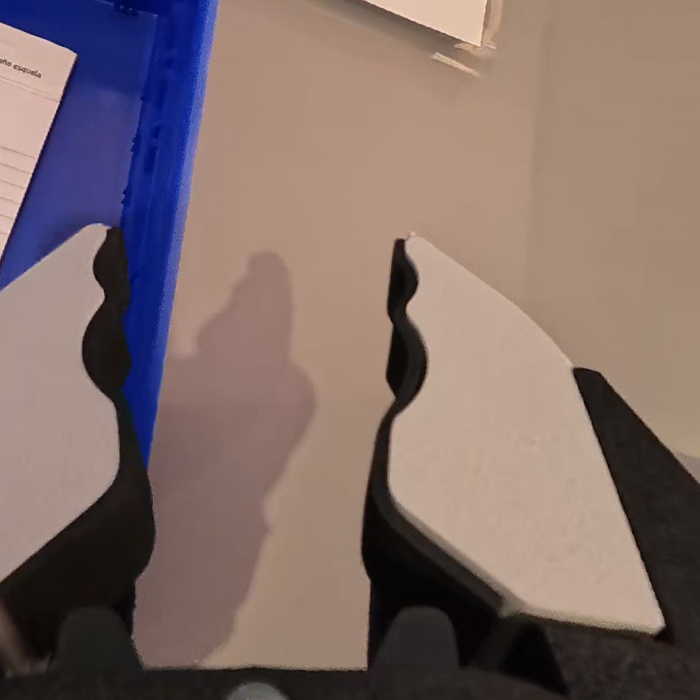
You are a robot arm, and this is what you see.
Camera distance of the spot at (x=385, y=332)?
Approximately 11.3 inches.
Tell me if the spot at (x=607, y=515) is beyond 1 inch from the camera.
yes
Which one is less deep in the scene, the spot at (x=217, y=510) or the spot at (x=367, y=22)?
It's the spot at (x=217, y=510).
Give me the depth of the spot at (x=311, y=330).
That's 10.8 inches.
What distance is the spot at (x=107, y=485) from the camera at?
The depth is 2.8 inches.
Compute the depth of the spot at (x=458, y=320) in camera coordinates.
I'd say 4.1 inches.
